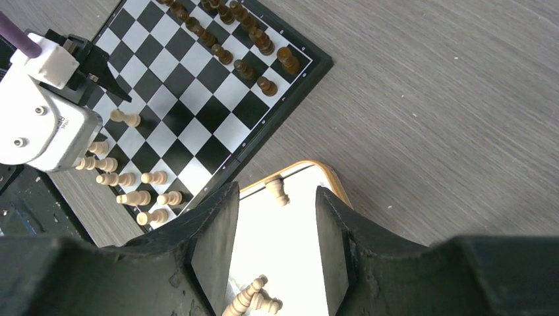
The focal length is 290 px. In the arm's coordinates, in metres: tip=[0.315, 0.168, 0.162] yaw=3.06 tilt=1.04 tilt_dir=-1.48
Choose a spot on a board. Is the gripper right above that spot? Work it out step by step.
Board: at (206, 111)
Spot straight below the gripper: (318, 193)
Gap right in the image ≈ -0.122 m
Gap up in the image ≈ 0.091 m
Image right, in the arm's axes = (cos(yaw), sin(yaw)) = (cos(3.06), sin(3.06)) = (-0.997, 0.082)
Image up, in the arm's axes = (-sin(yaw), cos(yaw)) = (-0.082, -0.997)
Move = gap right * image right + gap up * image up = -0.122 * (-0.997, 0.082) + 0.091 * (-0.082, -0.997) = (0.114, -0.101) m
New position = tip + move = (0.315, 0.168) + (0.114, -0.101) = (0.429, 0.067) m
Length of the move = sqrt(0.114^2 + (-0.101)^2) = 0.152 m
Lined up (within 0.02 m)? 0.152 >= 0.02, so no
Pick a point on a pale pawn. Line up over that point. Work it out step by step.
Pale pawn: at (130, 118)
Spot straight below the gripper: (318, 193)
Gap right in the image ≈ -0.218 m
Gap up in the image ≈ 0.087 m
Image right, in the arm's axes = (cos(yaw), sin(yaw)) = (cos(3.06), sin(3.06)) = (-0.997, 0.082)
Image up, in the arm's axes = (-sin(yaw), cos(yaw)) = (-0.082, -0.997)
Move = gap right * image right + gap up * image up = -0.218 * (-0.997, 0.082) + 0.087 * (-0.082, -0.997) = (0.210, -0.105) m
New position = tip + move = (0.315, 0.168) + (0.210, -0.105) = (0.525, 0.063) m
Length of the move = sqrt(0.210^2 + (-0.105)^2) = 0.235 m
Lined up before moving (within 0.02 m)? 0.235 >= 0.02, so no
